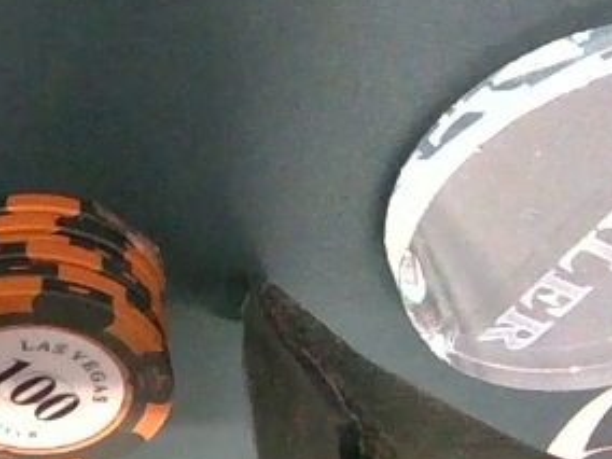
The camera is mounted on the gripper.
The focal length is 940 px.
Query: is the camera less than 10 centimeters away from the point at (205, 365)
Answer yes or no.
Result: no
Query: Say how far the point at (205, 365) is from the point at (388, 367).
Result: approx. 3.2 centimeters
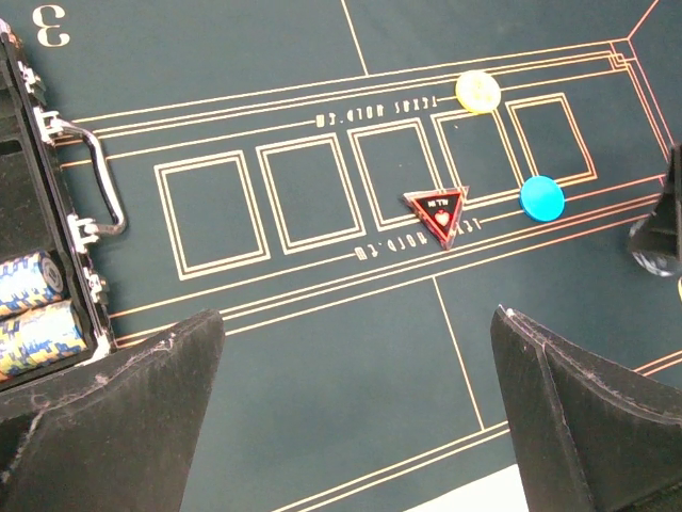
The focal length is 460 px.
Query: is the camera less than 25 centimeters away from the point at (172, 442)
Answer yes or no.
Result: yes
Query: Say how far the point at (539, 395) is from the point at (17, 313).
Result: approx. 38.2 centimeters
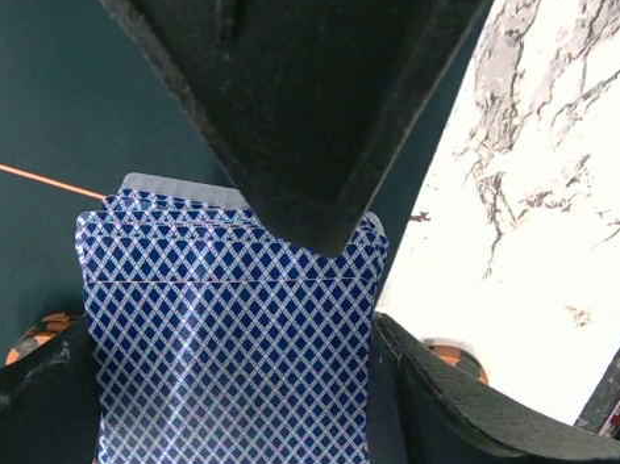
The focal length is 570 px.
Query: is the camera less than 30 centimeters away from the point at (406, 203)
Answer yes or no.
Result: yes
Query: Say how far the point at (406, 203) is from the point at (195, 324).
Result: approx. 11.1 centimeters
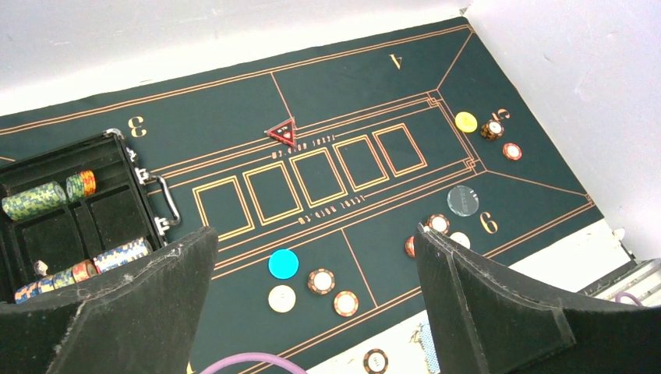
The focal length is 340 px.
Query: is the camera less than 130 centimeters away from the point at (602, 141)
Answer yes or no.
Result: yes
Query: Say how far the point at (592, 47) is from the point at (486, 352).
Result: approx. 83.5 centimeters
